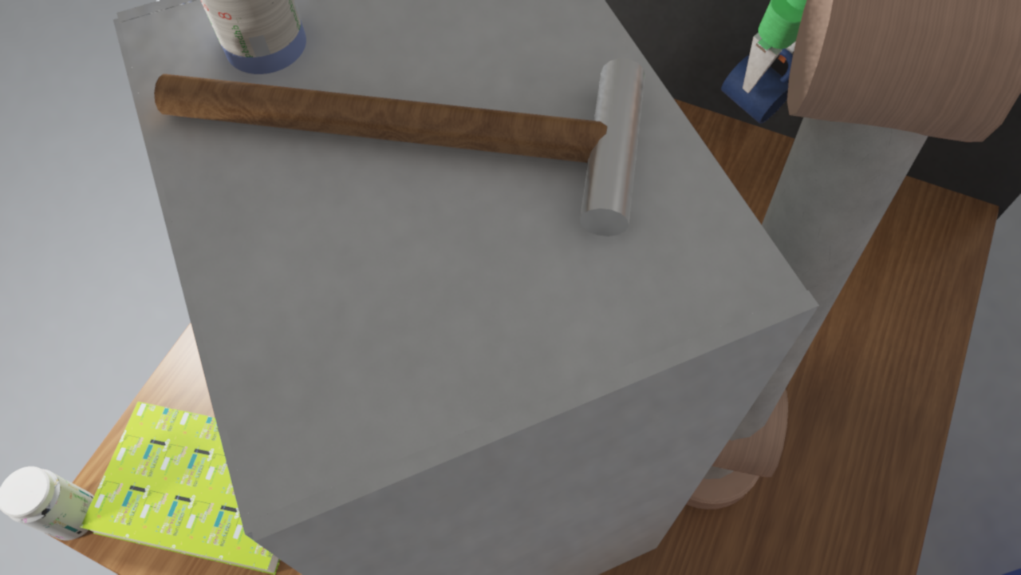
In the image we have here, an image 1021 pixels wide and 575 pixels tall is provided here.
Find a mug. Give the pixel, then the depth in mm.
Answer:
(760, 91), 1127 mm

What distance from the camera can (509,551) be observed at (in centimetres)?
63.5

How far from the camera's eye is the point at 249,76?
1.697ft

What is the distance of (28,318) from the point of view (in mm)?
1951

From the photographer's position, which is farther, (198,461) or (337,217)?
(198,461)

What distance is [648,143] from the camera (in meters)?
0.48

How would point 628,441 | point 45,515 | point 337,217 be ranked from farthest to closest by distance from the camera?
point 45,515 → point 628,441 → point 337,217

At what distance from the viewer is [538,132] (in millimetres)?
459

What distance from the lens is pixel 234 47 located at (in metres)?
0.50

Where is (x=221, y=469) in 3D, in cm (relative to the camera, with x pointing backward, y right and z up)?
(-101.0, -36.4, -22.8)

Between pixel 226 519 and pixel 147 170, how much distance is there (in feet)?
4.82

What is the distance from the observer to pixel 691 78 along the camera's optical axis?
4.201ft

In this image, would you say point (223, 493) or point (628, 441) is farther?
point (223, 493)

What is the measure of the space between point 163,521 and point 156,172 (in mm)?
647

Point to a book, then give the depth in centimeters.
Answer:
(174, 491), 99.7 centimeters

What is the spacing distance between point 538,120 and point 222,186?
190 mm

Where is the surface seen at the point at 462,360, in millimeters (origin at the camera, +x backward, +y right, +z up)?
(-417, -25, -38)

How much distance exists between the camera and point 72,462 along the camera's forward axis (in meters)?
1.77

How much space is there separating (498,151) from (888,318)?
2.820ft
